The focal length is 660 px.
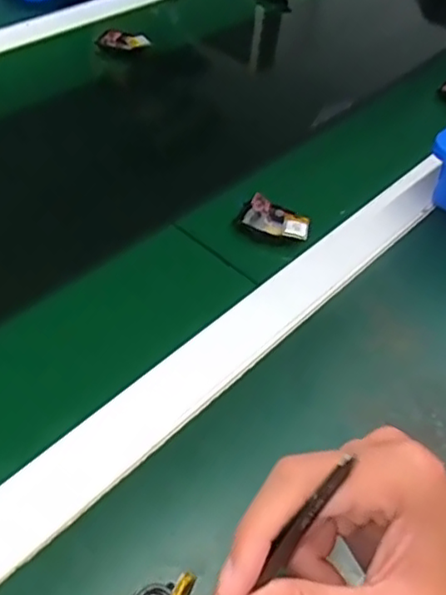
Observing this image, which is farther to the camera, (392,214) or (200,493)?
(392,214)

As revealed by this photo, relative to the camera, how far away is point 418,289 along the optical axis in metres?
0.494

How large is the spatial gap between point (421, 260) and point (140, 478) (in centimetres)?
27.9

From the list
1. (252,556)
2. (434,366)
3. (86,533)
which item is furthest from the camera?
(434,366)

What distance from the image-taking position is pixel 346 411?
417 mm

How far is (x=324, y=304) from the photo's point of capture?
18.35 inches

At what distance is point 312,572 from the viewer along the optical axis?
0.267 m

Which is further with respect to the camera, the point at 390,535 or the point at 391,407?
the point at 391,407

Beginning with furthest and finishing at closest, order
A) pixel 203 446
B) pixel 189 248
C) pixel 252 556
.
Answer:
pixel 189 248 → pixel 203 446 → pixel 252 556

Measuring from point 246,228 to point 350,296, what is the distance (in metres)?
0.098

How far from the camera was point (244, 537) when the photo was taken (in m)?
0.243

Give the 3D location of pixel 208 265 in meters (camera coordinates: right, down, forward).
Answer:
(-0.011, -0.025, 0.494)

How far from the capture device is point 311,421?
16.14 inches

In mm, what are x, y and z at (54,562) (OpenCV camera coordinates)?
(-82, 129, 331)

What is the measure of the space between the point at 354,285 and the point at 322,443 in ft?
0.413

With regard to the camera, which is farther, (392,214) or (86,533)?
(392,214)

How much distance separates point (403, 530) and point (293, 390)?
17.2 cm

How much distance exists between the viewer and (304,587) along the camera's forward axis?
0.249 m

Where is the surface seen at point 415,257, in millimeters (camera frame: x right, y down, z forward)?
(151, -31, 514)

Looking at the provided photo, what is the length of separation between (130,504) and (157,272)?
177 mm

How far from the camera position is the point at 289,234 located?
0.503 m

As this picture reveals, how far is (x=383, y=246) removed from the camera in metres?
0.519

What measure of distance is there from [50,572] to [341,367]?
0.213 metres
